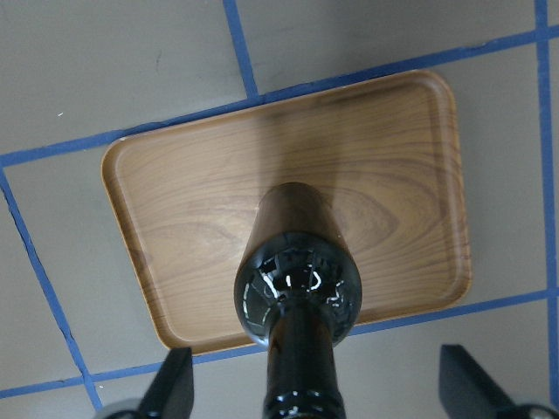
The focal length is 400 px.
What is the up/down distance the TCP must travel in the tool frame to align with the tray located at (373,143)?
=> Up by 9.5 cm
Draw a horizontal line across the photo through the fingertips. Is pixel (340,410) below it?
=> Yes
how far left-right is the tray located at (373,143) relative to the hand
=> Right by 6.7 cm
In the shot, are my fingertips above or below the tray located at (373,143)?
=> Below
